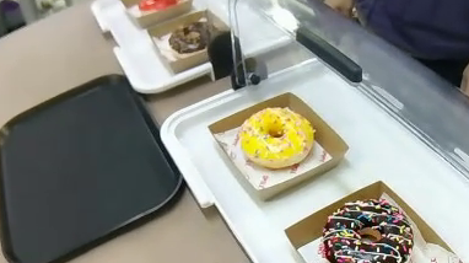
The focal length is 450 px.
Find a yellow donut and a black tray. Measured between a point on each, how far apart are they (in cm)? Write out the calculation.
Yellow donut: pixel (278, 135), depth ≈ 57.6 cm
Black tray: pixel (85, 171), depth ≈ 59.0 cm
Difference in the image plane ≈ 27.7 cm
Depth difference = 59.0 - 57.6 = 1.4 cm
Total distance = sqrt(difference in the image plane^2 + depth difference^2) = sqrt(27.7^2 + 1.4^2) = 27.7 cm
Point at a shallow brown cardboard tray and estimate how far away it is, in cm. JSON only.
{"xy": [327, 135], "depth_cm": 55.6}
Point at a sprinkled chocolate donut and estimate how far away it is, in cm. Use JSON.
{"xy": [368, 234], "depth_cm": 45.2}
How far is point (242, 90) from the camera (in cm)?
65.3
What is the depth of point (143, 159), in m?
0.600
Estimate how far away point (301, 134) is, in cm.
54.4
